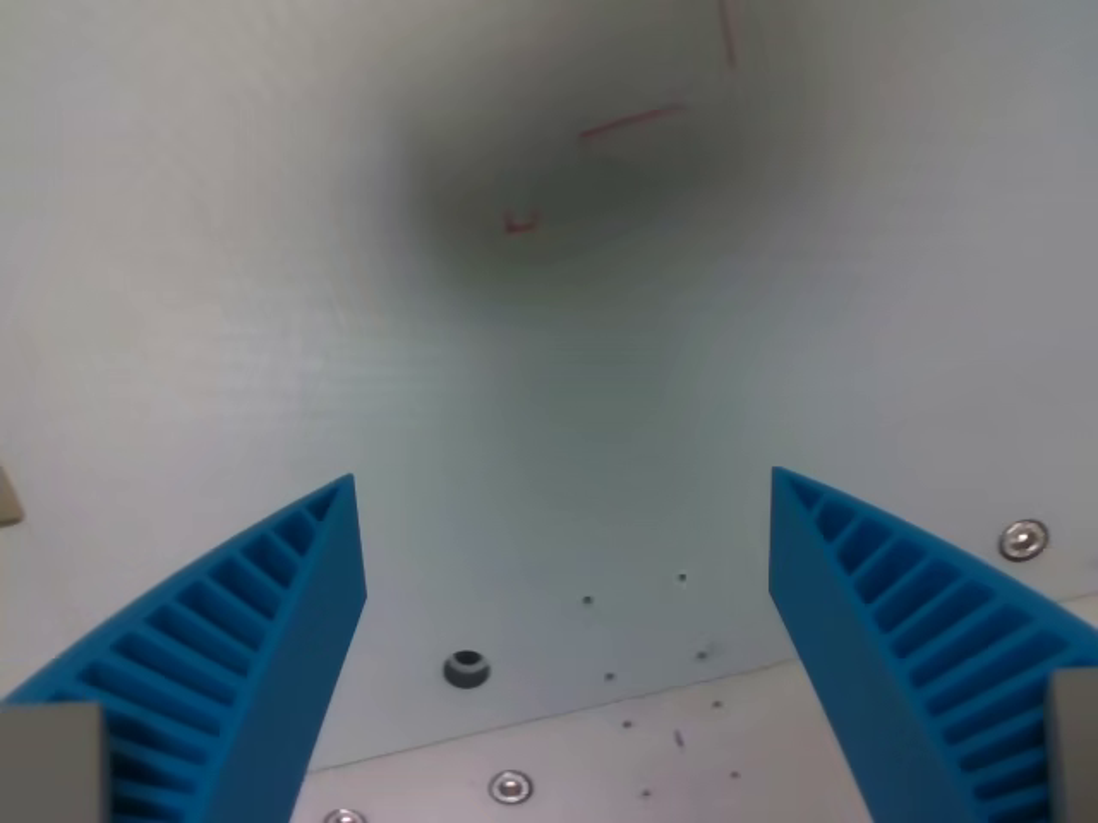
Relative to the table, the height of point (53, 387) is 0.000 m.
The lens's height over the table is 0.330 m.
